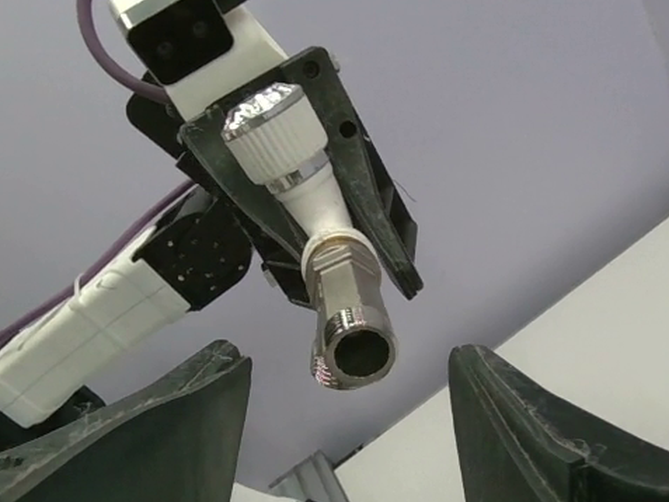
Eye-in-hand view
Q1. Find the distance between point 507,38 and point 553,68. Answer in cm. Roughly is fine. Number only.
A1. 8

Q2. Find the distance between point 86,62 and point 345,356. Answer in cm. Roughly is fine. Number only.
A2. 61

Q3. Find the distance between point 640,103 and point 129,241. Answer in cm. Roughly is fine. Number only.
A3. 78

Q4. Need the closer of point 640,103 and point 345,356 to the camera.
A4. point 345,356

